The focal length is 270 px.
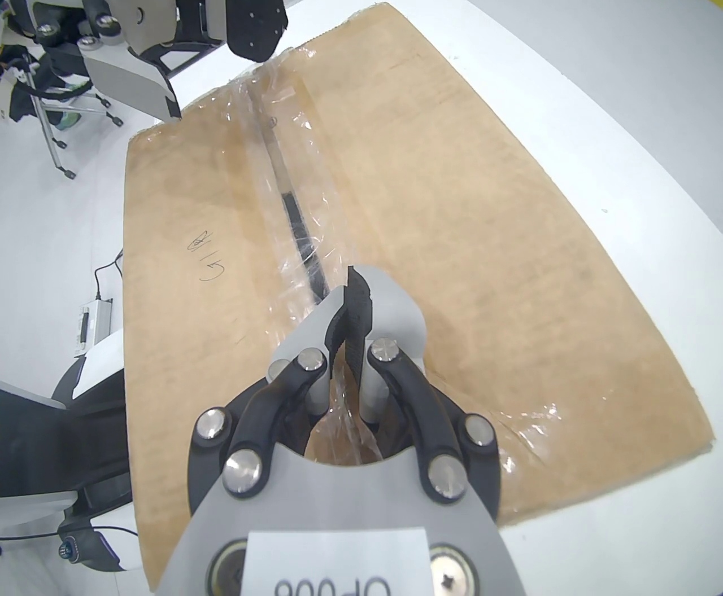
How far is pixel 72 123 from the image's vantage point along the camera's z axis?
175.1 centimetres

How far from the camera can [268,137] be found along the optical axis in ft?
0.609

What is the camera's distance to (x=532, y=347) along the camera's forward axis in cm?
11.5

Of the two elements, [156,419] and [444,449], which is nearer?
[444,449]

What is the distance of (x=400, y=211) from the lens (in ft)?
0.496

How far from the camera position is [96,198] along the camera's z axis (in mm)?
1437

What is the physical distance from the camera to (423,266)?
139 millimetres

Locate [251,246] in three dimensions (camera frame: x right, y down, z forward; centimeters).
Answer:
(-6.1, -2.4, 16.3)

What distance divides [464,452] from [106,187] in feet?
6.735

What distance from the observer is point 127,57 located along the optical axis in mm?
114

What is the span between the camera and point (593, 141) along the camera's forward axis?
11.07 inches

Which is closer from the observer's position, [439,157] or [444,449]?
[444,449]

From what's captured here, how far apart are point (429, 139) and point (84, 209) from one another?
2.039 metres

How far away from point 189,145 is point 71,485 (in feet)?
2.264

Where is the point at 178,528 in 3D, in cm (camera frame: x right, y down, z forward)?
(-8.6, 12.1, 12.4)

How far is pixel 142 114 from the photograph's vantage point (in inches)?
62.22

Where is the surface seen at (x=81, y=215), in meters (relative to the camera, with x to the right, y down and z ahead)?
(-1.511, -0.389, 1.428)

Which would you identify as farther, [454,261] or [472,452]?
[454,261]

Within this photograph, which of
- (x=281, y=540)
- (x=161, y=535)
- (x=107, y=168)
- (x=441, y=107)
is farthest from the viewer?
(x=107, y=168)

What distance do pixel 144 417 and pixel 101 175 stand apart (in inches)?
79.53

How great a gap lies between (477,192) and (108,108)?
2.583m

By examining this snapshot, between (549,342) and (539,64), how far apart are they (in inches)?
16.42

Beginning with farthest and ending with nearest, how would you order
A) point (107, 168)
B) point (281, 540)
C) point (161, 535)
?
1. point (107, 168)
2. point (161, 535)
3. point (281, 540)
